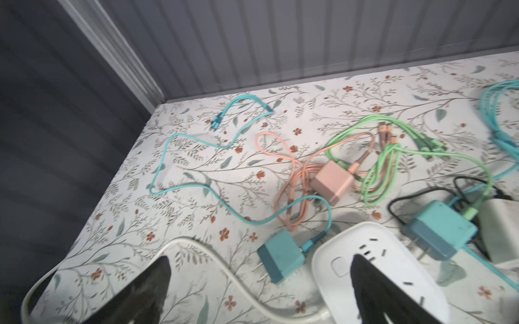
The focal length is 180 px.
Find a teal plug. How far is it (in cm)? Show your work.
Location: (280, 259)
Opposite edges: (265, 268), (296, 244)
Apparent size = sqrt((296 - 265)**2 + (268 - 244)**2) = 39 px
Real size ~ 4.4 cm
Depth = focal length * real size / apparent size = 180 * 4.4 / 39 = 20.3 cm
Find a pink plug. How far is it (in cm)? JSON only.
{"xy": [330, 182], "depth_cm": 24.4}
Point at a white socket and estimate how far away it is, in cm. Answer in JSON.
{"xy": [336, 252], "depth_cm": 19.9}
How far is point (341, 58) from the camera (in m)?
0.42
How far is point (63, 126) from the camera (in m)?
0.36
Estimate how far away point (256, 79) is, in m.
0.49
